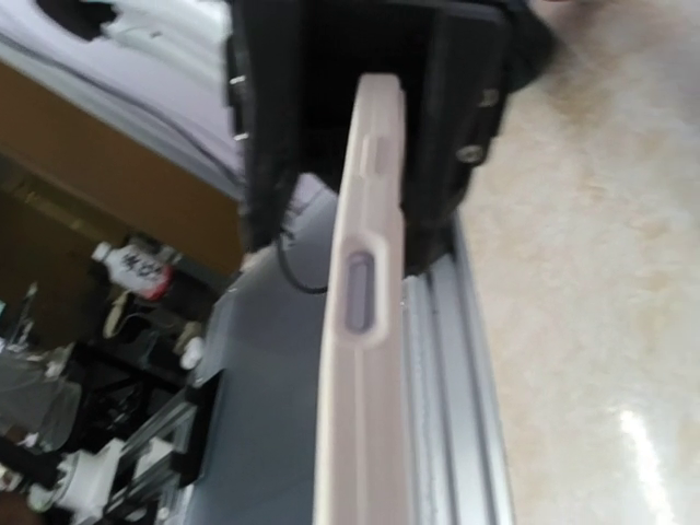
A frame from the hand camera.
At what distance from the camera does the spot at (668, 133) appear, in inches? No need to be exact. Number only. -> 13
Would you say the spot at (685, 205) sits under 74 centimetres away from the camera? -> Yes
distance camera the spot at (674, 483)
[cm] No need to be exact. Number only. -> 23
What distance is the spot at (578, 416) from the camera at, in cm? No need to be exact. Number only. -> 30
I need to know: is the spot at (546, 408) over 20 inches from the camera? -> No
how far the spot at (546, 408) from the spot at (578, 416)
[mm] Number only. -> 24
